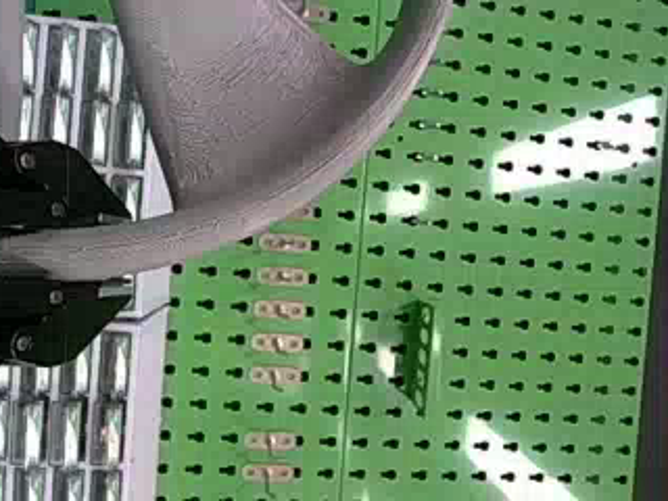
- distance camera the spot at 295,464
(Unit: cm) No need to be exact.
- approximately 66 cm
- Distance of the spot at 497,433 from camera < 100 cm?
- yes
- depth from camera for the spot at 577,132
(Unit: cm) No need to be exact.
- approximately 72 cm
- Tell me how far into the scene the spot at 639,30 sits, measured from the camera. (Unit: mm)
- approximately 738 mm
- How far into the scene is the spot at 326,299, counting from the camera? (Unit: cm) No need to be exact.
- approximately 67 cm
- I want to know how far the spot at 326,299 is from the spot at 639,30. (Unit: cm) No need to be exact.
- approximately 66 cm
